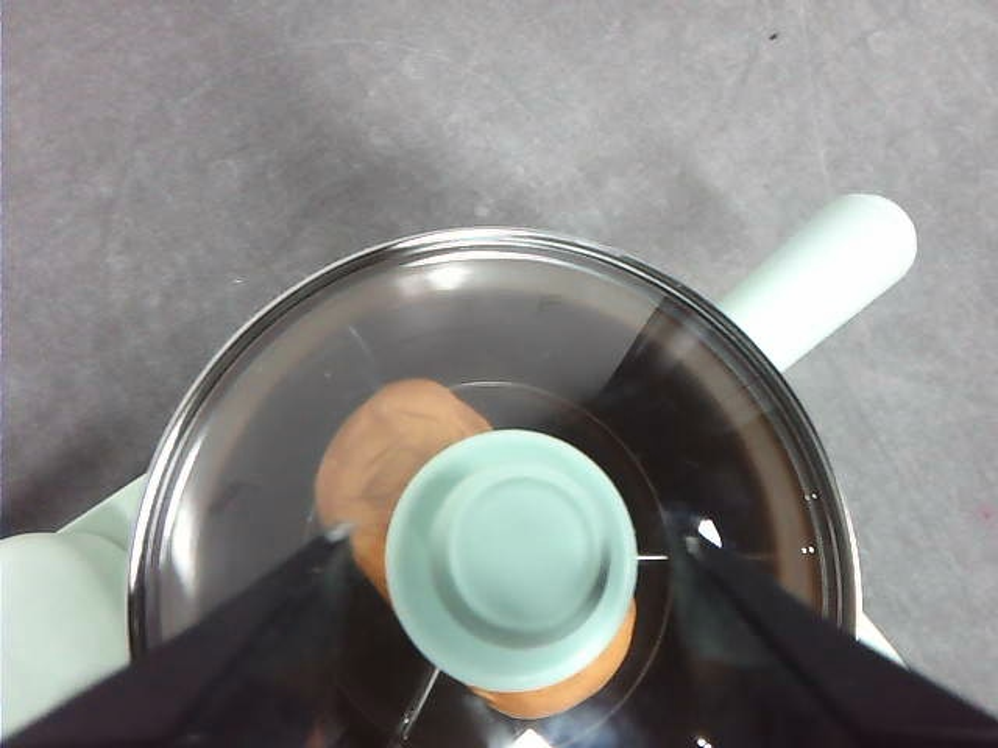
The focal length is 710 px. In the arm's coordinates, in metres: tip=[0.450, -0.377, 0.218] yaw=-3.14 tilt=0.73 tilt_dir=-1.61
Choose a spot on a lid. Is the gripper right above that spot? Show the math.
Lid: pixel (491, 497)
Going straight down, the gripper lands at: (516, 544)
Error right in the image ≈ -0.004 m
Error up in the image ≈ 0.006 m
Image right, in the arm's axes = (cos(yaw), sin(yaw)) = (cos(-3.14), sin(-3.14)) = (-1.000, -0.002)
Image up, in the arm's axes = (-sin(yaw), cos(yaw)) = (0.002, -1.000)
Move = error right · image right + error up · image up = -0.004 · (-1.000, -0.002) + 0.006 · (0.002, -1.000) = (0.004, -0.006) m
Target = tip + move = (0.450, -0.377) + (0.004, -0.006) = (0.454, -0.383) m
Distance to move = √(0.004² + (-0.006)²) = 0.007 m
Lined up (within 0.02 m)? 0.007 < 0.02, so yes
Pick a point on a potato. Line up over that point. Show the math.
Potato: pixel (390, 469)
Going straight down, the gripper lands at: (516, 544)
Error right in the image ≈ -0.028 m
Error up in the image ≈ 0.022 m
Image right, in the arm's axes = (cos(yaw), sin(yaw)) = (cos(-3.14), sin(-3.14)) = (-1.000, -0.002)
Image up, in the arm's axes = (-sin(yaw), cos(yaw)) = (0.002, -1.000)
Move = error right · image right + error up · image up = -0.028 · (-1.000, -0.002) + 0.022 · (0.002, -1.000) = (0.028, -0.022) m
Target = tip + move = (0.450, -0.377) + (0.028, -0.022) = (0.478, -0.399) m
Distance to move = √(0.028² + (-0.022)²) = 0.036 m
Already lined up (within 0.02 m)? 0.036 ≥ 0.02, so no
